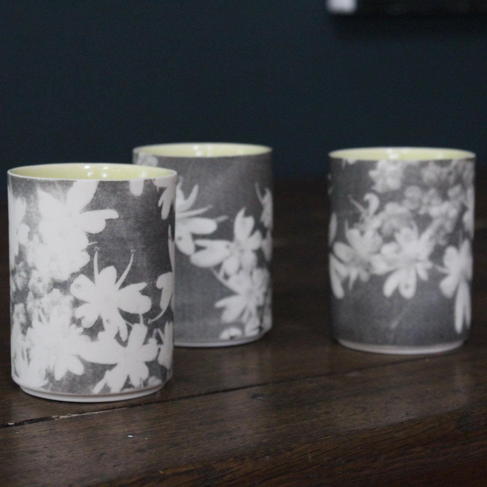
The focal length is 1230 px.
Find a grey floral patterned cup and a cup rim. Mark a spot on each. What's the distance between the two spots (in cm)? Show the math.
Grey floral patterned cup: pixel (91, 280), depth ≈ 54.6 cm
Cup rim: pixel (87, 166), depth ≈ 59.7 cm
Gap in the image plane ≈ 5.4 cm
Depth gap = 59.7 - 54.6 = 5.1 cm
Straight-line distance = √(gap in the image plane² + depth gap²) = √(5.4² + 5.1²) = 7.4 cm
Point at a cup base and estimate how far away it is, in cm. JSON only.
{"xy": [91, 397], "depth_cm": 55.7}
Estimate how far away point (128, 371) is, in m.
0.56
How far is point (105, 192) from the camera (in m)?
0.54
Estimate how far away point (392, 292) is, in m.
0.63
